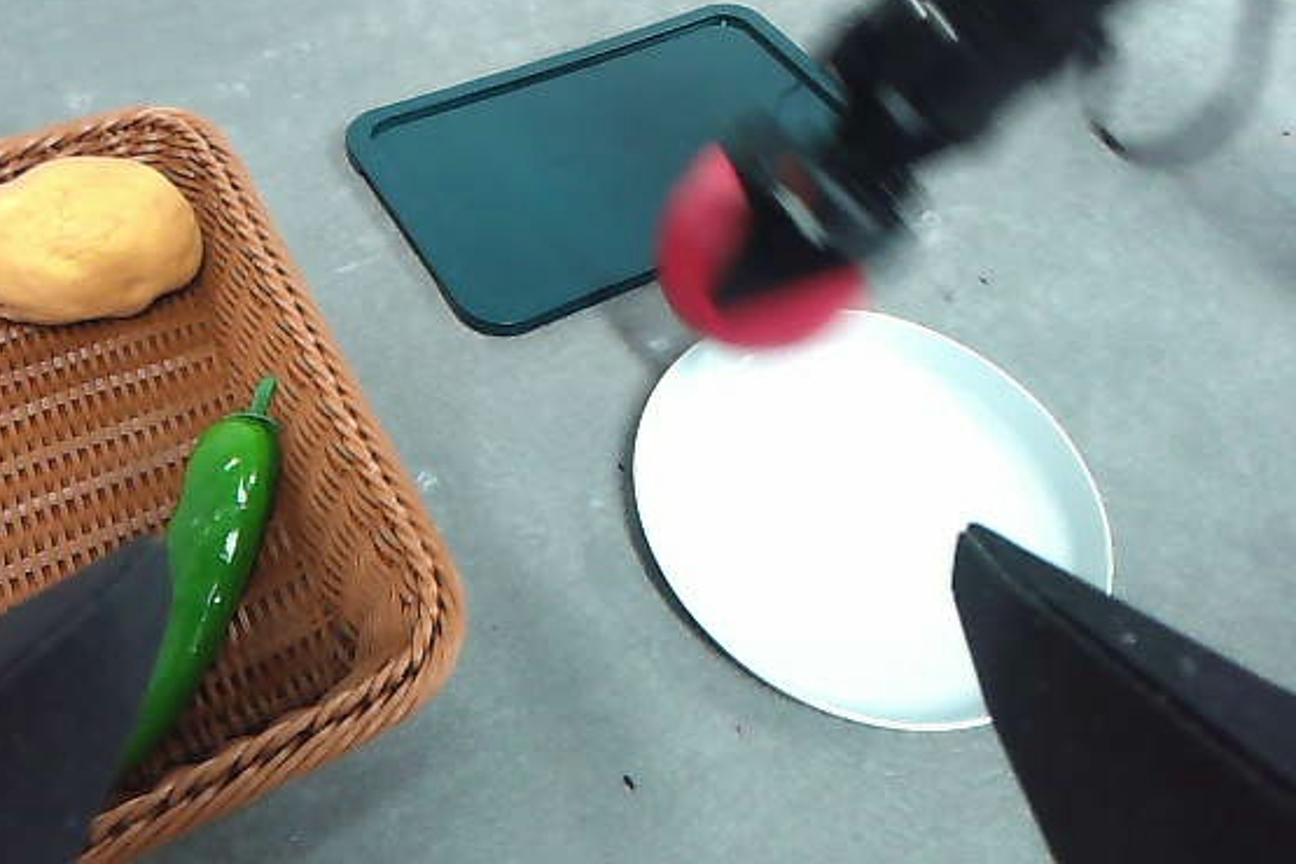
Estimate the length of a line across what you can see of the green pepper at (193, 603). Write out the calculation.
True size ≈ 13.4 cm
Edges: (147, 756), (262, 378)
Apparent size = √((262 - 147)² + (756 - 378)²) = 395 px
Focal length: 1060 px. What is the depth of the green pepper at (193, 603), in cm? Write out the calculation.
Depth = focal length · true size / apparent size = 1060 · 13.4 / 395 = 36.0 cm
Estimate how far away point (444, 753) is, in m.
0.36
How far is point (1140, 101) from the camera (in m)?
0.64
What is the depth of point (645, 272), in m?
0.51
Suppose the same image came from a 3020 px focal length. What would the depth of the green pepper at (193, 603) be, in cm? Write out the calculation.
Depth = focal length · true size / apparent size = 3020 · 13.4 / 395 = 102.5 cm
